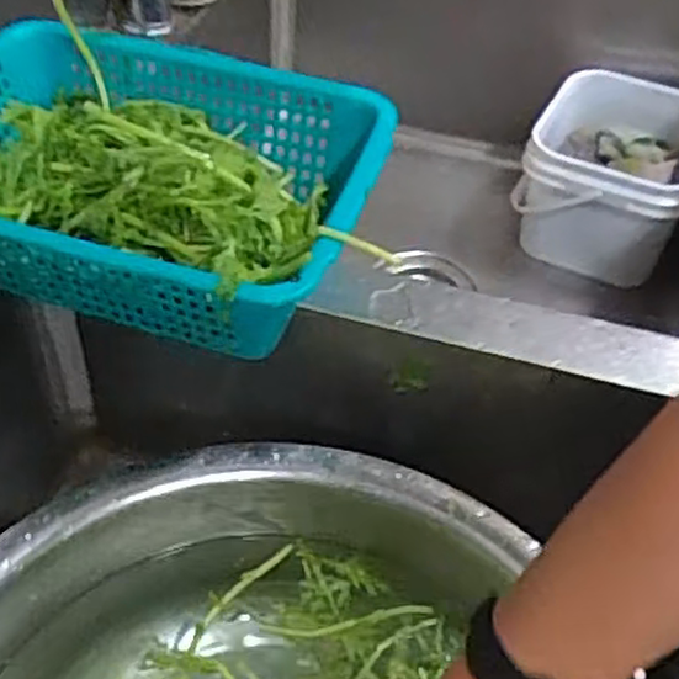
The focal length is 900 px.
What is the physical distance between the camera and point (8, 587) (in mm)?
566

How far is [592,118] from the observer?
40.53 inches

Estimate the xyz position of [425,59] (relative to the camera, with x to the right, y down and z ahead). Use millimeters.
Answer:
(106, -345, 1149)

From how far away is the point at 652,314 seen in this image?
980mm

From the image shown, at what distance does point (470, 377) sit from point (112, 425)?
0.329 metres

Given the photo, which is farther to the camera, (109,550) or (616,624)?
(109,550)

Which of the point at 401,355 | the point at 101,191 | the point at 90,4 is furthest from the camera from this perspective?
the point at 90,4

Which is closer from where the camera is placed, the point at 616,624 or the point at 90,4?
the point at 616,624

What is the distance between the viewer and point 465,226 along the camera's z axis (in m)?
1.145

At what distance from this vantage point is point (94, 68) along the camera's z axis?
0.659 meters

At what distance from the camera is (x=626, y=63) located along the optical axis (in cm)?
102.6

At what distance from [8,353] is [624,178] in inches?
24.08

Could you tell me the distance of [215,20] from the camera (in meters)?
0.892

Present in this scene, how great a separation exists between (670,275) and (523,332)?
452mm

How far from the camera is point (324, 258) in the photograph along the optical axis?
1.626 ft

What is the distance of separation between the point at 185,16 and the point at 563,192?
0.413 m

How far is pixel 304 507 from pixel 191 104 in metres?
0.305

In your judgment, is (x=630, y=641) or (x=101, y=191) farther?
(x=101, y=191)

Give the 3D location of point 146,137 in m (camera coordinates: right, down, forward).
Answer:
(-0.122, -0.126, 0.570)

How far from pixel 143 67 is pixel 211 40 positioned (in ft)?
0.897

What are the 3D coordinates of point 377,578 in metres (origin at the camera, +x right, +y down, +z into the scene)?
(0.028, 0.176, 0.652)

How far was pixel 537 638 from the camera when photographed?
0.398 m

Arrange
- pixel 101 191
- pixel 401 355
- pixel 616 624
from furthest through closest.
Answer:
pixel 401 355
pixel 101 191
pixel 616 624
